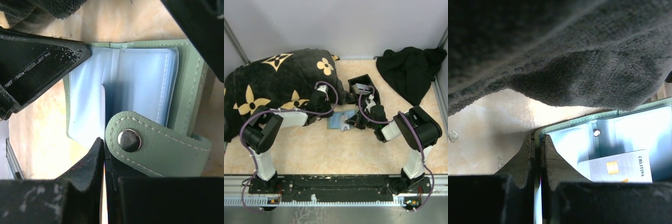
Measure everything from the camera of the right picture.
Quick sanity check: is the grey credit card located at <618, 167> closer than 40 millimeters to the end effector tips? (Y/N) N.
